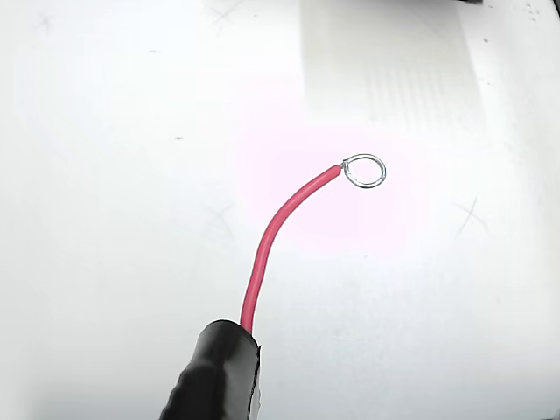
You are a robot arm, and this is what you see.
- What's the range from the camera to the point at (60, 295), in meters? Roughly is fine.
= 0.23
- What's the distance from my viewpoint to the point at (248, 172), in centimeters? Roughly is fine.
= 26
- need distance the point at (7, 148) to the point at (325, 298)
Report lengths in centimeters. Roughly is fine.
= 17
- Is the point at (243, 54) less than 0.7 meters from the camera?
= yes
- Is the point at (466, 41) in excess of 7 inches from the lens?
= yes
